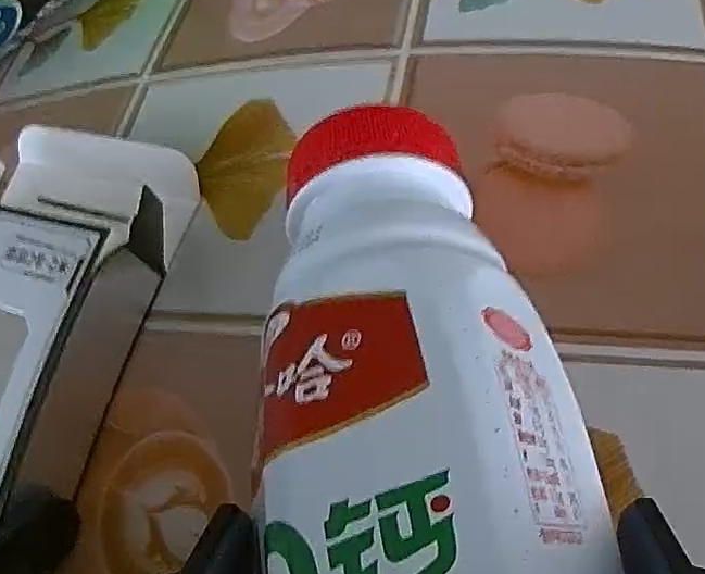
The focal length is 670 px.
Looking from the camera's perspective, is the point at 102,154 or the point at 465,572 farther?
the point at 102,154

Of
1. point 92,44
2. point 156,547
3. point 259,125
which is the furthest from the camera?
point 92,44

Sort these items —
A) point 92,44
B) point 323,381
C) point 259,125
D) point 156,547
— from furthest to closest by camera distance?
point 92,44 → point 259,125 → point 156,547 → point 323,381

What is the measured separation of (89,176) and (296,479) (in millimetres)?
124

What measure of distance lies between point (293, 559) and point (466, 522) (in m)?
0.025

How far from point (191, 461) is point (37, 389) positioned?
0.044 meters

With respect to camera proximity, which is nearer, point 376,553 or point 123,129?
point 376,553

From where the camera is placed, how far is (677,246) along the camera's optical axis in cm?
15.1

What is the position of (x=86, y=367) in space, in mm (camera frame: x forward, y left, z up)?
(166, 71, -20)

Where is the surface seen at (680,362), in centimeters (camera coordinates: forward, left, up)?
(13.8, -7.4, -1.6)

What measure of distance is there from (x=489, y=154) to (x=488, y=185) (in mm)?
10

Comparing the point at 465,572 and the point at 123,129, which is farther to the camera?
the point at 123,129

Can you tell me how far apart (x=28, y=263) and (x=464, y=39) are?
0.477 ft

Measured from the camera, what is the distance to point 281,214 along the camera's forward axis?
187 mm

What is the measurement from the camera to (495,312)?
0.102 metres

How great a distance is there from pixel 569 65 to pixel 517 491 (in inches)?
5.69

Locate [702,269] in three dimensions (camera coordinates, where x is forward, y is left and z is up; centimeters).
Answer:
(14.6, -8.4, 0.6)

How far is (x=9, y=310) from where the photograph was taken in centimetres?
16.6

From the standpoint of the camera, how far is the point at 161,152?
0.176 metres

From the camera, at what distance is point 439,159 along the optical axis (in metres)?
0.132

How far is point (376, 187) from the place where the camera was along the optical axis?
0.126m

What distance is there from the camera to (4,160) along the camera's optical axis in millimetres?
245

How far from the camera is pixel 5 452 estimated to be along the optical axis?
147 mm
